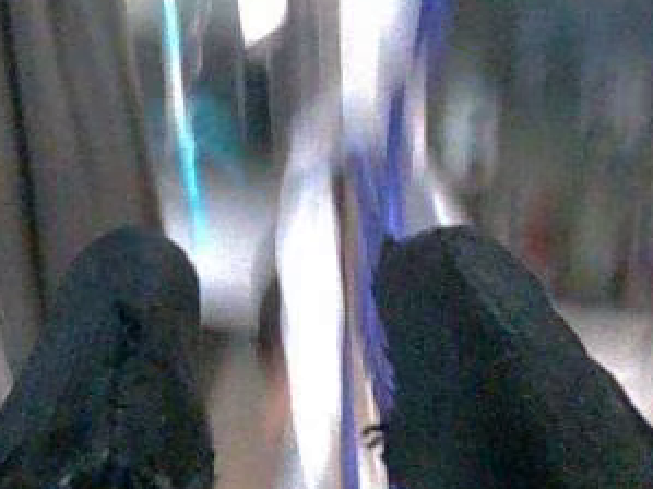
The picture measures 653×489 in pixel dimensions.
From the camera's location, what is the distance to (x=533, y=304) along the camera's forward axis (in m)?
0.082

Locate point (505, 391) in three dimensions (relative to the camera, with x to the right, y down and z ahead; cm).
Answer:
(1.4, 1.2, 7.3)

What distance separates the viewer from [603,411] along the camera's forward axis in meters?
0.067

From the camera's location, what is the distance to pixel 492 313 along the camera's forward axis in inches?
3.17

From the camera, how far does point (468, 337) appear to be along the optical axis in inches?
3.23

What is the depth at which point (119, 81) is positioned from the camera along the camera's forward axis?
999 mm

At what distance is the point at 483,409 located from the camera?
7.3cm

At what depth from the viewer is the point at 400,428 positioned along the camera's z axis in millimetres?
78

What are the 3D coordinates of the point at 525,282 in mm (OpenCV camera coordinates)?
(22, 4, 102)

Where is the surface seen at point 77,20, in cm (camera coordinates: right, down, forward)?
(-28.1, -25.3, 96.5)

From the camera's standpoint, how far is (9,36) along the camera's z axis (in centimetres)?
100.6

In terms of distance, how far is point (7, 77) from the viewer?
40.68 inches
